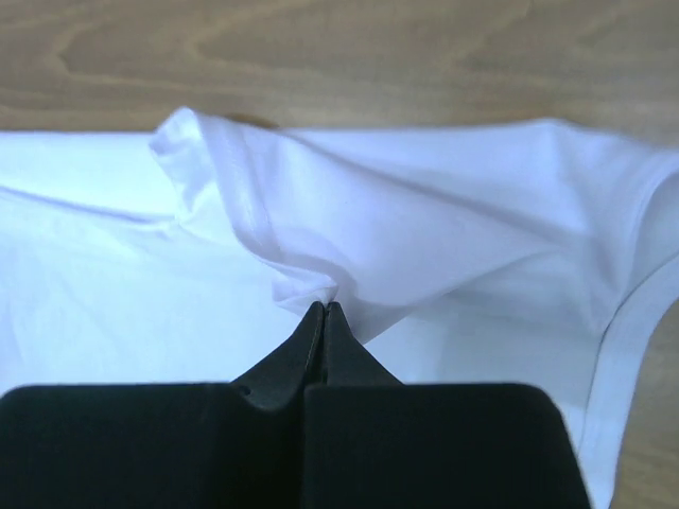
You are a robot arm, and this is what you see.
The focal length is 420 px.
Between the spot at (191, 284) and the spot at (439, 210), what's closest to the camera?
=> It looks like the spot at (439, 210) is nearer.
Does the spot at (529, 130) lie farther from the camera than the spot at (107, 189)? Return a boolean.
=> False
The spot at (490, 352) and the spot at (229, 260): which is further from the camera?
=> the spot at (229, 260)
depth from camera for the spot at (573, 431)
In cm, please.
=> 16.9 centimetres.
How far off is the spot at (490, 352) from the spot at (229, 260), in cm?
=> Estimated: 13.7 centimetres.
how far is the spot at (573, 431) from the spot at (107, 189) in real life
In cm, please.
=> I get 27.3 centimetres.
